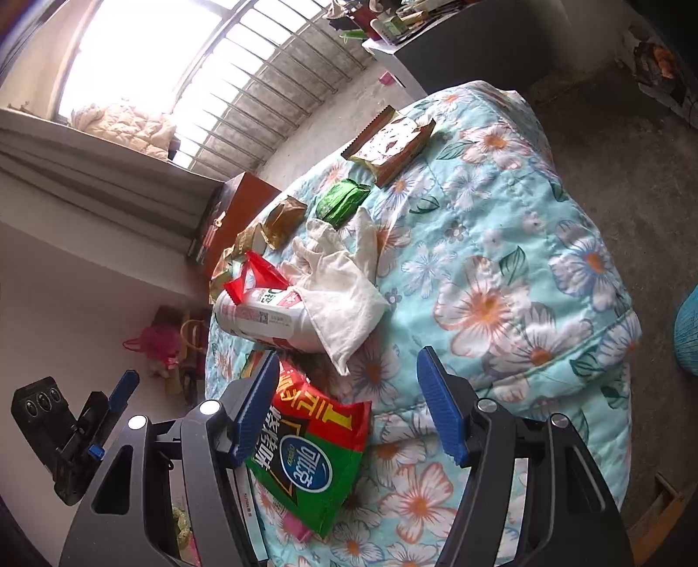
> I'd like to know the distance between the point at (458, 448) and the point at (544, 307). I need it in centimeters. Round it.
12 cm
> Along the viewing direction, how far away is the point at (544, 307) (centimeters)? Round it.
13 cm
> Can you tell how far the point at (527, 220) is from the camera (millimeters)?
156 mm
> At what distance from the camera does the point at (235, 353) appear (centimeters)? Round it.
38 cm
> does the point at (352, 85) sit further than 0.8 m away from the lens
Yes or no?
yes
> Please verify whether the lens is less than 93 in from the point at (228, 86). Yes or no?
yes
